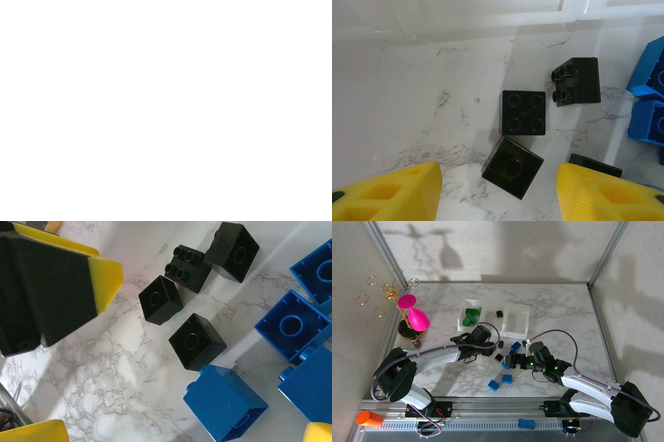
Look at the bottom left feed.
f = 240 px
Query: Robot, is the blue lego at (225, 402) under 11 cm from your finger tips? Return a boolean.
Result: True
